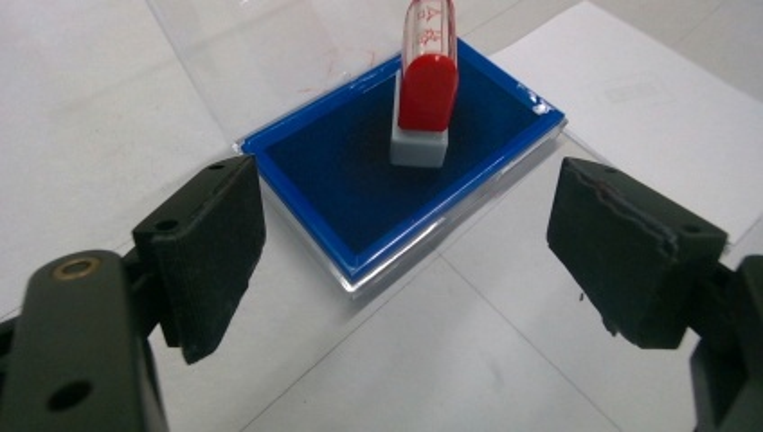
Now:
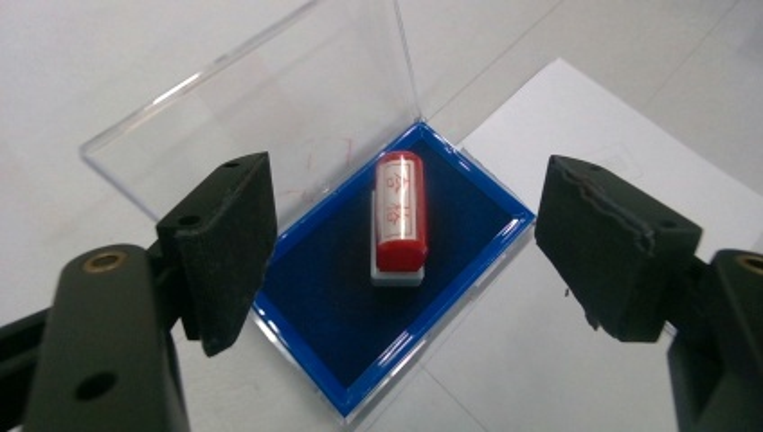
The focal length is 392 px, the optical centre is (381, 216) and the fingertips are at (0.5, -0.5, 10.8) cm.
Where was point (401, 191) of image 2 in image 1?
[432, 20]
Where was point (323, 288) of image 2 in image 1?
[337, 162]
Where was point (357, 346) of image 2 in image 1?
[370, 217]
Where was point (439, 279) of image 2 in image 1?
[462, 165]
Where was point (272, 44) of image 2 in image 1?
out of view
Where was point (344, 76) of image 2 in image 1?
out of view
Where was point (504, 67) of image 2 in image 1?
[532, 4]
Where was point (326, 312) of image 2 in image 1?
[339, 183]
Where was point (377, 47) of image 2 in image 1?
out of view
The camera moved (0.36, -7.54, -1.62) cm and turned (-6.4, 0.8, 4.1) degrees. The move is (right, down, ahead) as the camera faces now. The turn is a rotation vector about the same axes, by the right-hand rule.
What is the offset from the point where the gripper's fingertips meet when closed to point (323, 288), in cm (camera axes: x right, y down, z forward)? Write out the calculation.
In image 1: (337, 162)
Lens distortion: small
Corrected for the turn = (337, 162) rotated by (6.4, -0.8, -4.1) degrees = (325, 120)
Parallax in y = 120 - 288 = -168 px
Pixels from centre = 120 - 216 = -96 px
Depth = (focal length * move down - pixels from centre * move ahead) / parallax = (392 * (-7.54) - (-96) * (-1.62)) / (-168) = (-2955.68 - 155.52) / (-168) = -3111.2 / (-168) = 18.5 cm
Right of the camera = (x - centre x) * depth / focal length = (323 - 381) * 18.5 / 392 = -2.7 cm
Down from the camera = (y - centre y) * depth / focal length = (288 - 216) * 18.5 / 392 = 3.4 cm
Offset = (right, down, depth) - fingertips = (-2.7, 3.4, 18.5) - (0.5, -0.5, 10.8) = (-3.2, 3.9, 7.7) cm
If I closed now, would that point be between the fingertips? no
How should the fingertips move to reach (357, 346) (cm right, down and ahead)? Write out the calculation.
In image 1: (370, 217)
Lens distortion: small
Corrected for the turn = (370, 217) rotated by (6.4, -0.8, -4.1) degrees = (363, 174)
Parallax in y = 174 - 346 = -172 px
Pixels from centre = 174 - 216 = -42 px
Depth = (focal length * move down - pixels from centre * move ahead) / parallax = (392 * (-7.54) - (-42) * (-1.62)) / (-172) = (-2955.68 - 68.04) / (-172) = -3023.72 / (-172) = 17.6 cm
Right of the camera = (x - centre x) * depth / focal length = (357 - 381) * 17.6 / 392 = -1.1 cm
Down from the camera = (y - centre y) * depth / focal length = (346 - 216) * 17.6 / 392 = 5.8 cm
Offset = (right, down, depth) - fingertips = (-1.1, 5.8, 17.6) - (0.5, -0.5, 10.8) = (-1.6, 6.3, 6.8) cm
If I closed now, would that point be between the fingertips? no
